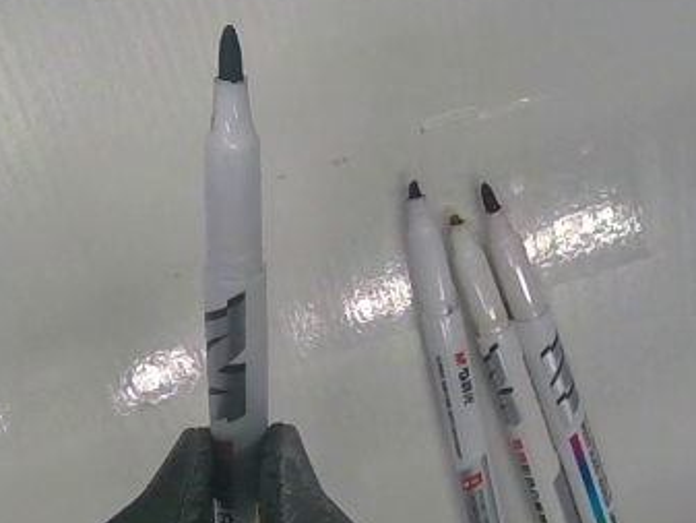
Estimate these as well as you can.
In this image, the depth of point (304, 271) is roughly 198 millimetres.
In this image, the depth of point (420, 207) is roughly 193 millimetres.
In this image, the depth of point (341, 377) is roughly 207 millimetres.
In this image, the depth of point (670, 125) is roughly 203 millimetres.
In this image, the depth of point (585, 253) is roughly 209 millimetres.
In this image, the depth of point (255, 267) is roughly 126 millimetres.
